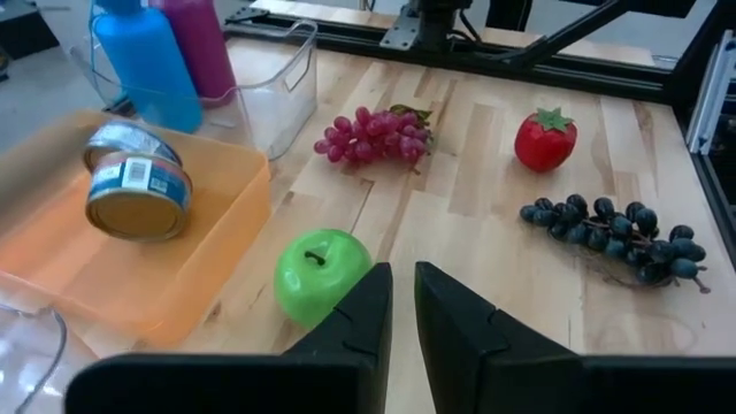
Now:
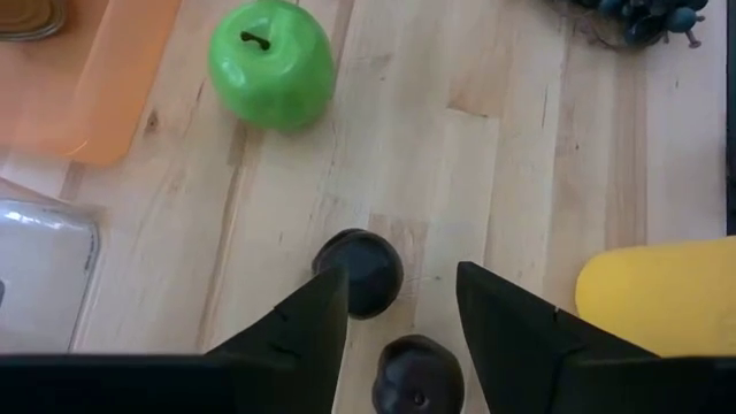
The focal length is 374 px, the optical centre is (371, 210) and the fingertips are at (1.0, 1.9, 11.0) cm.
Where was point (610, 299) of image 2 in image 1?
out of view
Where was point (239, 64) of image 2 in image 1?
[298, 274]
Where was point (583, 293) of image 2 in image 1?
out of view
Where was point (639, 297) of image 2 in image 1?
out of view
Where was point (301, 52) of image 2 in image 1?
[348, 270]
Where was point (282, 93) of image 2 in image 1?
[326, 301]
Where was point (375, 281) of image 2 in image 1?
out of view
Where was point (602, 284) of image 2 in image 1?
out of view
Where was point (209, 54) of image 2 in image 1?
[277, 265]
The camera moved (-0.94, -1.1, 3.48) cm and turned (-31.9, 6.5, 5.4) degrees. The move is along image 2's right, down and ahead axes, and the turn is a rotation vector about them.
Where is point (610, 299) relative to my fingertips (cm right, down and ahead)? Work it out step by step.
Match in image 1: out of view, so can't triangulate
Depth by eye ≈ 22.9 cm
Right of the camera ≈ 14.8 cm
Down from the camera ≈ 5.5 cm
Offset = (right, down, depth) - fingertips = (14.8, 5.5, 22.9) - (1.0, 1.9, 11.0) = (13.8, 3.6, 11.9) cm
Between the fingers? no
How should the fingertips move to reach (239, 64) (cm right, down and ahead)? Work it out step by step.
Match in image 1: (298, 274)
Lens distortion: small
Corrected for the turn = (298, 274) rotated by (31.9, -6.5, -5.4) degrees = (242, 66)
Disparity in x = 242 - 239 = 3 px, too small to triangulate
Depth by eye ≈ 21.3 cm
Right of the camera = (x - centre x) * depth / focal length = (239 - 371) * 21.3 / 374 = -7.5 cm
Down from the camera = (y - centre y) * depth / focal length = (64 - 210) * 21.3 / 374 = -8.3 cm
Offset = (right, down, depth) - fingertips = (-7.5, -8.3, 21.3) - (1.0, 1.9, 11.0) = (-8.5, -10.2, 10.3) cm
Between the fingers? no
